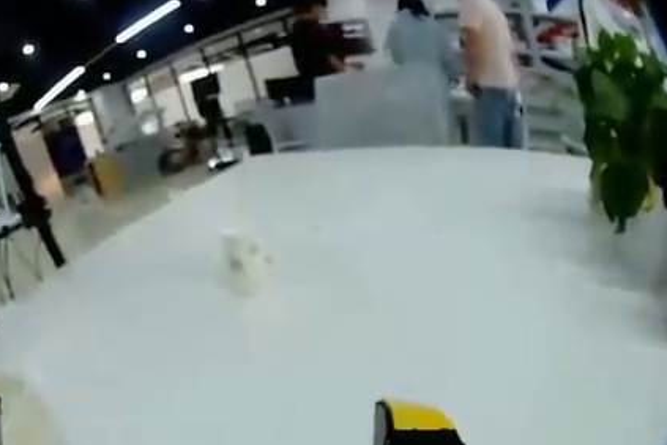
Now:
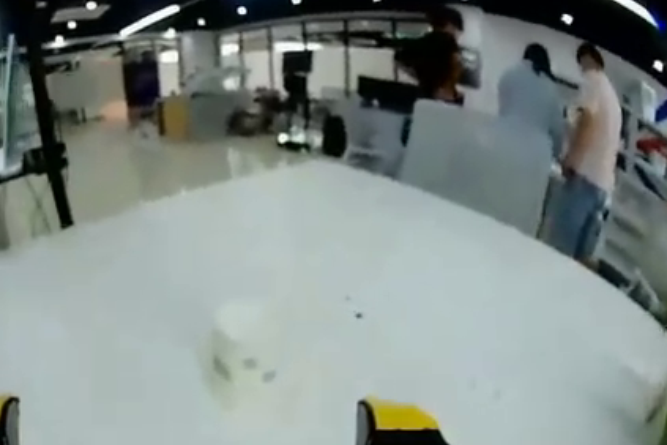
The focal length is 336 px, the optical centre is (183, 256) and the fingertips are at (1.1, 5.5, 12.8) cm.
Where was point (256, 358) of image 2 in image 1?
[257, 245]
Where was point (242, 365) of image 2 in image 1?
[248, 252]
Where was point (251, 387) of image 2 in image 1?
[259, 269]
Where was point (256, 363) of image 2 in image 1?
[258, 249]
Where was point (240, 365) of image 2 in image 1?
[247, 252]
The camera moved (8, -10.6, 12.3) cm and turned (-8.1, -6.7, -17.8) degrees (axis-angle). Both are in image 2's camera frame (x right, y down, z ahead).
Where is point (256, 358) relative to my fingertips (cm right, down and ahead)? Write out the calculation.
In image 1: (257, 245)
Lens distortion: small
With the camera's turn undone = (257, 245) rotated by (8.1, 6.7, 17.8) degrees = (307, 227)
Shift in y = 227 - 358 = -131 px
Pixels from centre = 227 - 256 = -29 px
Depth = (focal length · move down - pixels from centre · move ahead) / shift = (336 · (-10.6) - (-29) · 12.3) / (-131) = (-3561.6 - (-356.7)) / (-131) = -3204.9 / (-131) = 24.5 cm
Right of the camera ≈ 5.5 cm
Down from the camera ≈ 7.8 cm
Offset = (right, down, depth) - fingertips = (5.5, 7.8, 24.5) - (1.1, 5.5, 12.8) = (4.4, 2.3, 11.7) cm
Is that point where the fingertips would close? no
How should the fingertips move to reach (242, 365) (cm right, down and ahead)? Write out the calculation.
In image 1: (248, 252)
Lens distortion: small
With the camera's turn undone = (248, 252) rotated by (8.1, 6.7, 17.8) degrees = (295, 231)
Shift in y = 231 - 365 = -134 px
Pixels from centre = 231 - 256 = -25 px
Depth = (focal length · move down - pixels from centre · move ahead) / shift = (336 · (-10.6) - (-25) · 12.3) / (-134) = (-3561.6 - (-307.5)) / (-134) = -3254.1 / (-134) = 24.3 cm
Right of the camera ≈ 4.4 cm
Down from the camera ≈ 8.3 cm
Offset = (right, down, depth) - fingertips = (4.4, 8.3, 24.3) - (1.1, 5.5, 12.8) = (3.3, 2.8, 11.5) cm
Is that point where the fingertips would close? no
